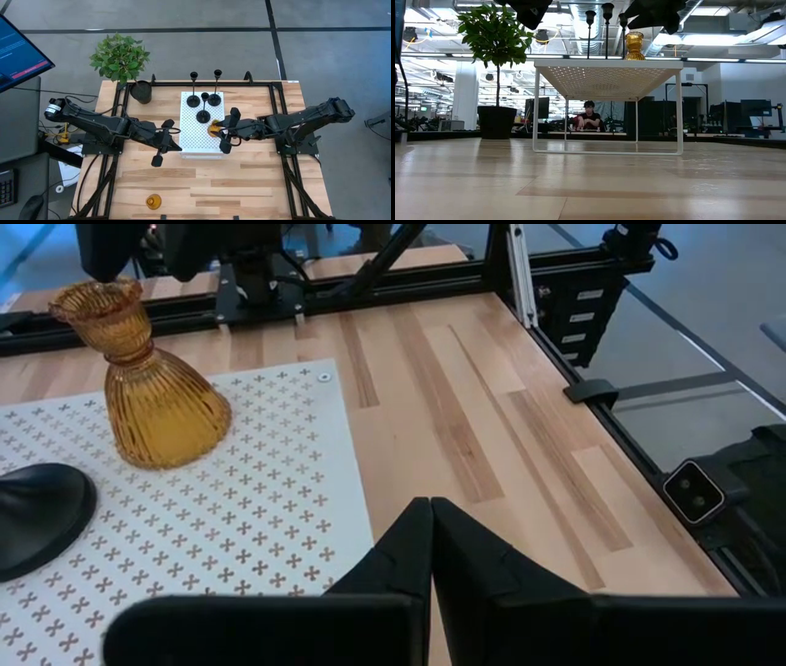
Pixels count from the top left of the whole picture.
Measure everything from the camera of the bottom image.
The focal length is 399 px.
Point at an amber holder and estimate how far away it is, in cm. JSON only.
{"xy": [151, 386], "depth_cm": 22.1}
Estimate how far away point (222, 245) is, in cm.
19.3
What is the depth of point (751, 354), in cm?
234.5
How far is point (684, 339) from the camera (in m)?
2.465
